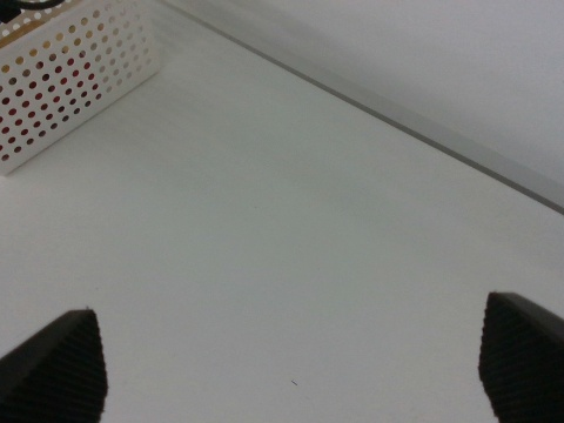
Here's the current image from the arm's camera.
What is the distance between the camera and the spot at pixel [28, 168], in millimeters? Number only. 575
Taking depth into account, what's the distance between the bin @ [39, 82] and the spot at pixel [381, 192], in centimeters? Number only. 38
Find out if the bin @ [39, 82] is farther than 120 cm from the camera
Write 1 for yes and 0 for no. 0
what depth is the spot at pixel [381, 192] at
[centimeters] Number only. 56
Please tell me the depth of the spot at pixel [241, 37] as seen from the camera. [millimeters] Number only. 758
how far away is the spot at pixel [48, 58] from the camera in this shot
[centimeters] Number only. 54
